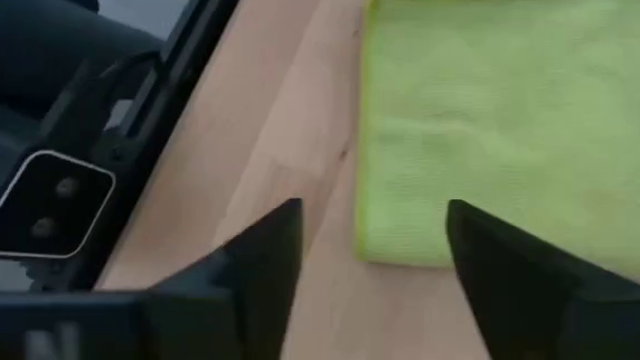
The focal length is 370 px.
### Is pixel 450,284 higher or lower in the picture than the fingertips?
lower

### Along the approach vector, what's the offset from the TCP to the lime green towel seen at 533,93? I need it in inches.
3.2 in

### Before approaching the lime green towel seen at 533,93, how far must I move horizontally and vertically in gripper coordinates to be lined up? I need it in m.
0.079 m to the right, 0.024 m up

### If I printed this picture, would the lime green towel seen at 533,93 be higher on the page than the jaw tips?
yes

